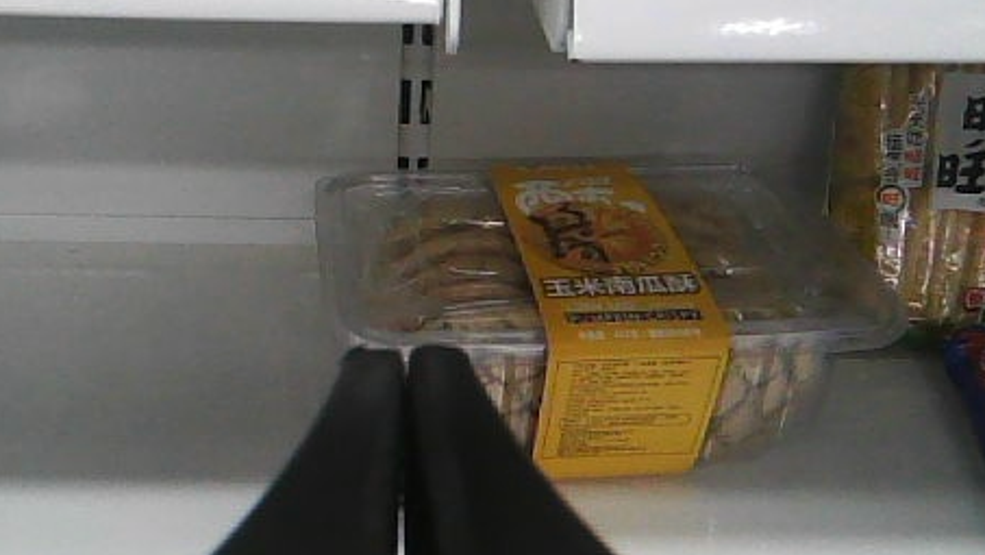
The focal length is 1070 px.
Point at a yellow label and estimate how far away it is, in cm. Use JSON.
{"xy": [633, 321], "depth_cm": 42.2}
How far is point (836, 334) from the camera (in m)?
0.429
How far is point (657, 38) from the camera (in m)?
0.191
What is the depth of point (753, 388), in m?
0.444
